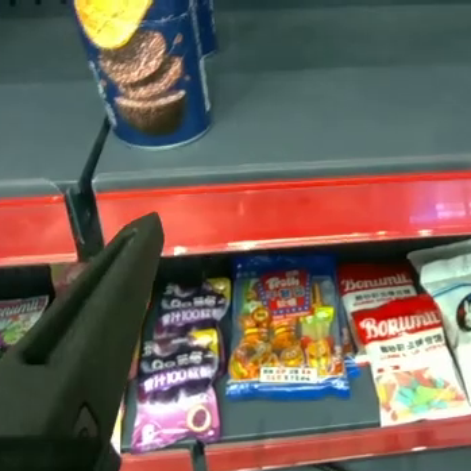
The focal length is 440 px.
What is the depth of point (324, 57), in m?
0.380
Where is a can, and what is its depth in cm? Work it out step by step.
Position in the image: (139, 38)
Opposite edges: (94, 79), (200, 59)
Span in the image = √((200 − 94)² + (79 − 59)²) = 108 px
Actual span ≈ 6.3 cm
Depth = focal length × actual span ÷ span in the image = 440 × 6.3 ÷ 108 = 25.7 cm
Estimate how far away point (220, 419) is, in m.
0.569
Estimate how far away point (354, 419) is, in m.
0.574
